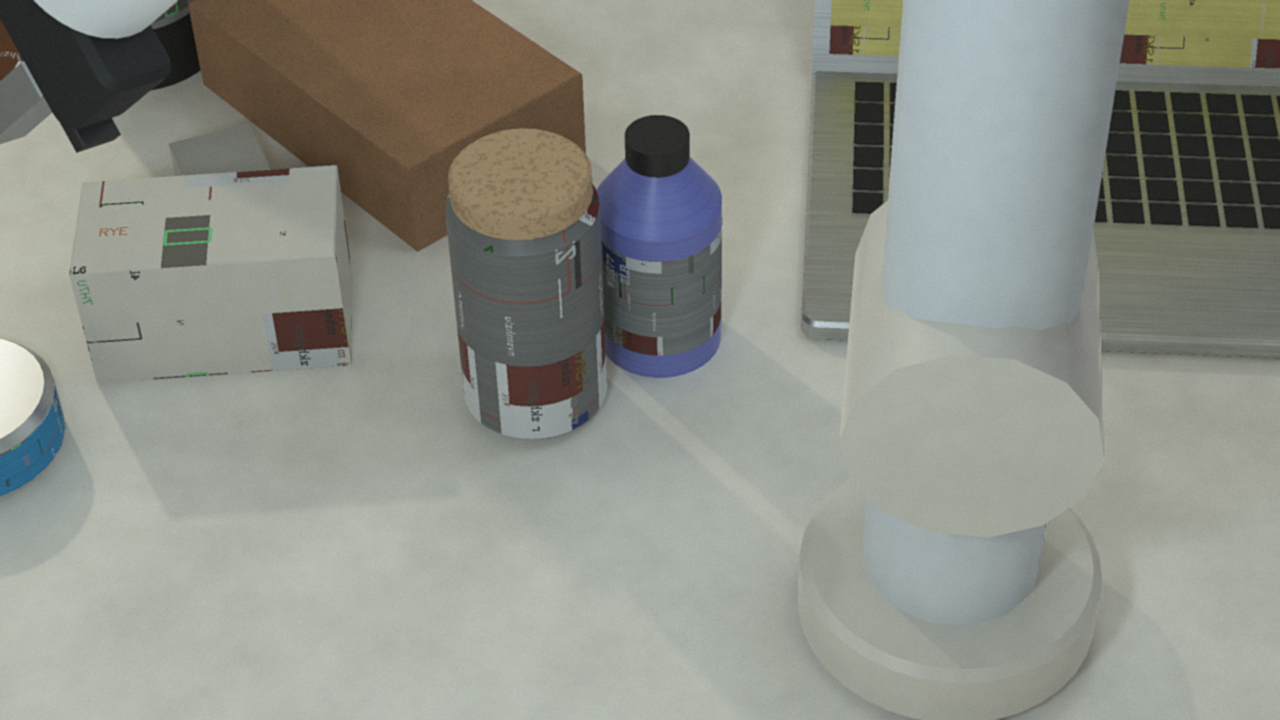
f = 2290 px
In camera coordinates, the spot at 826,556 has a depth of 98 centimetres.
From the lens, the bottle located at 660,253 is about 106 centimetres away.
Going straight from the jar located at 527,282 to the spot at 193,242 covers 18 centimetres.
